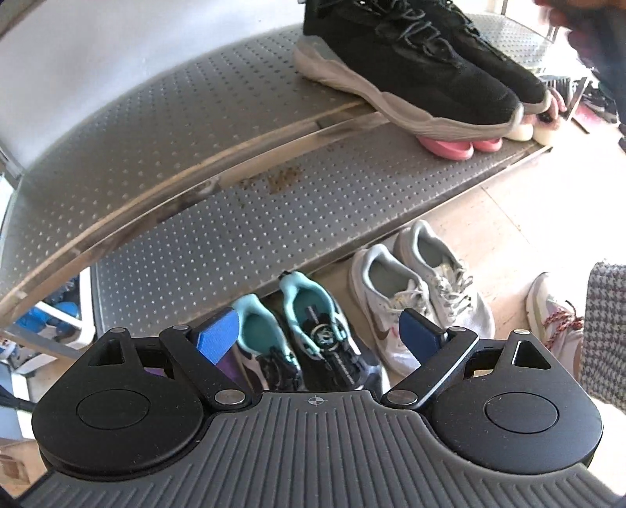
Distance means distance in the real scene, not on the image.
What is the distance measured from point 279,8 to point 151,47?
0.22 meters

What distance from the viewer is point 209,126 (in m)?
0.26

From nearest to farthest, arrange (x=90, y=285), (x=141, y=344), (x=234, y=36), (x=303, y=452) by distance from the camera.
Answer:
1. (x=303, y=452)
2. (x=141, y=344)
3. (x=234, y=36)
4. (x=90, y=285)

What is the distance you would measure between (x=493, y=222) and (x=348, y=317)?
1.198ft

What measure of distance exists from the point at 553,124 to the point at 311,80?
65.1cm

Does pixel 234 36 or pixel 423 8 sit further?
pixel 234 36

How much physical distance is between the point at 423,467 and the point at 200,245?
517mm

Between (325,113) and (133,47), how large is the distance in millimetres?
352

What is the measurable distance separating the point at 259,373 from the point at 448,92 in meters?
0.40

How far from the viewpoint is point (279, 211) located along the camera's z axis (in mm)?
520

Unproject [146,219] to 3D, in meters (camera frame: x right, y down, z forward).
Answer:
(-0.145, -0.022, 0.216)

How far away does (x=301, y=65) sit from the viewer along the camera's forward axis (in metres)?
0.27

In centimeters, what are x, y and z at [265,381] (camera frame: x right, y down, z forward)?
(-7.5, 19.2, 37.6)

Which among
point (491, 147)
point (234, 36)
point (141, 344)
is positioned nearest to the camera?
point (141, 344)

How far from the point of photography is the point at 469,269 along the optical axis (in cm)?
49.0

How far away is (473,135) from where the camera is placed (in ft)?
0.65

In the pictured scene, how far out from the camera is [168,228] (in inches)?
20.69

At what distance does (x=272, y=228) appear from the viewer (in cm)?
50.5

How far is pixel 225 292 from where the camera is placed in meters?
0.45

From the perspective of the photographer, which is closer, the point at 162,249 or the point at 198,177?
the point at 198,177

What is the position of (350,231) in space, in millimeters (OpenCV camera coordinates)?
(53, -24, 489)

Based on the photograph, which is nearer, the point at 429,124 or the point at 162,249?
the point at 429,124

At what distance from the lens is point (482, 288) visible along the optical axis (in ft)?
1.54
